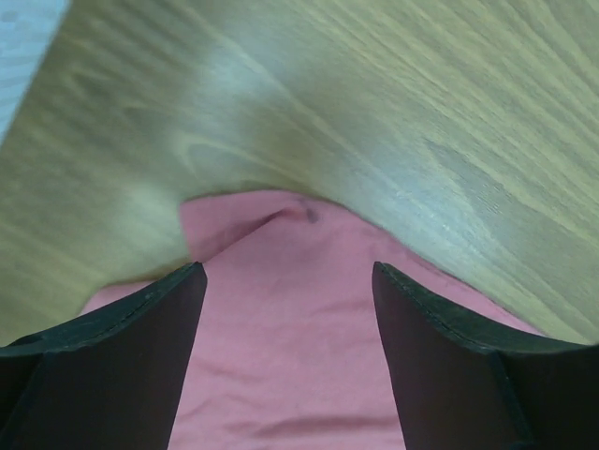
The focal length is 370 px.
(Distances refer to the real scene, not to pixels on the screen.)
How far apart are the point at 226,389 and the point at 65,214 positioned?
14.4cm

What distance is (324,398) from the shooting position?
0.244 metres

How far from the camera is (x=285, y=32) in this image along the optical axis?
0.178 meters

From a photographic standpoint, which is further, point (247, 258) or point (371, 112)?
point (247, 258)

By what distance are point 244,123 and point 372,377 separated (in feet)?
0.585

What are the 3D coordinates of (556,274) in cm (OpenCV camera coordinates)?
(15.8, 2.7, 22.5)

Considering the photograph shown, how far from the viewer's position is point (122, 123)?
187mm

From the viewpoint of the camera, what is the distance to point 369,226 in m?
0.210

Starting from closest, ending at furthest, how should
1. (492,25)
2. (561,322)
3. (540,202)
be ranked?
1. (492,25)
2. (540,202)
3. (561,322)

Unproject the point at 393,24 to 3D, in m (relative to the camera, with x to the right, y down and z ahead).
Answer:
(0.045, -0.101, 0.179)

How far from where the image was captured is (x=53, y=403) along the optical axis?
0.202 feet

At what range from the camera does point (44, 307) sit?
21.5 cm

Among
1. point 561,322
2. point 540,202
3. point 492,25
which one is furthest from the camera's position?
point 561,322

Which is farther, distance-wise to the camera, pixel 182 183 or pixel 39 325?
pixel 39 325

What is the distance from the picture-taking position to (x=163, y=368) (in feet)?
0.354

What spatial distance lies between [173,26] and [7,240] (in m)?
0.148

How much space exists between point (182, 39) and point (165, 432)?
16.8 centimetres

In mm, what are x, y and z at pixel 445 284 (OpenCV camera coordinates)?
(88, 33, 223)

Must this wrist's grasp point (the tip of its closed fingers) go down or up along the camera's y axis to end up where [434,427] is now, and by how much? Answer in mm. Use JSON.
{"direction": "down", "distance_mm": 30}

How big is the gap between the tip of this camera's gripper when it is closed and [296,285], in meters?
0.071

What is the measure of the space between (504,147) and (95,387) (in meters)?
0.213

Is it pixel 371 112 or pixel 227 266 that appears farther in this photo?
pixel 227 266

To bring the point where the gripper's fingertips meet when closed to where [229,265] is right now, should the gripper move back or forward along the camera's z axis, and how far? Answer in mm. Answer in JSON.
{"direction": "forward", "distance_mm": 63}

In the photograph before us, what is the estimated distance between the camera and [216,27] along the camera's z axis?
17.6 cm

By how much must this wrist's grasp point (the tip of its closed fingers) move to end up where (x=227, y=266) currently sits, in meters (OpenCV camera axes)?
(-0.037, 0.005, 0.063)

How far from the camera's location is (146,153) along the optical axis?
0.192 m

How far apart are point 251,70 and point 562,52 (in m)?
0.159
